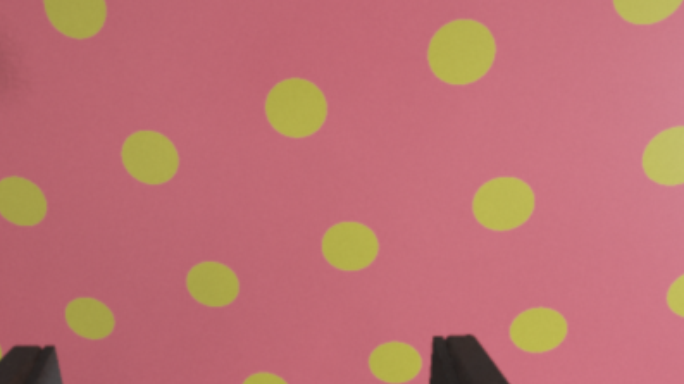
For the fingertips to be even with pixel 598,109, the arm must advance 7 cm.
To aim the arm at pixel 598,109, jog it 9 cm to the right and 3 cm up.
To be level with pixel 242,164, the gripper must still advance 8 cm.
